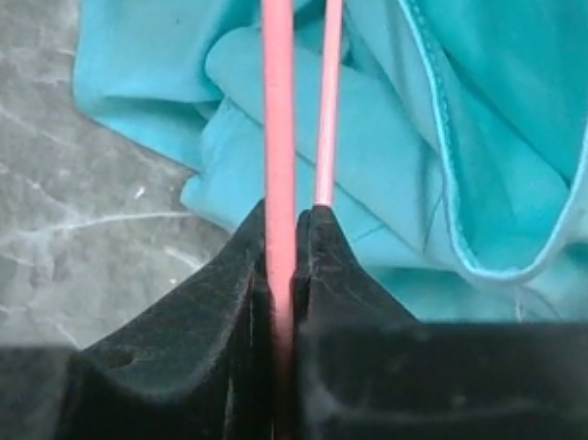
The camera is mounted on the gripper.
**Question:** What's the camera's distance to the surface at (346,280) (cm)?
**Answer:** 11.1 cm from the camera.

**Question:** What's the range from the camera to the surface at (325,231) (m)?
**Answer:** Looks like 0.132 m.

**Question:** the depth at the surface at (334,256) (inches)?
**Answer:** It's 4.7 in away.

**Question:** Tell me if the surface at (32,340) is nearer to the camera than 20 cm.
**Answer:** no

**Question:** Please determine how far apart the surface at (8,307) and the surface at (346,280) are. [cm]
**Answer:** Looks like 29.7 cm.

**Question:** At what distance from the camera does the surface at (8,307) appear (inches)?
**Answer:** Close to 14.6 in.

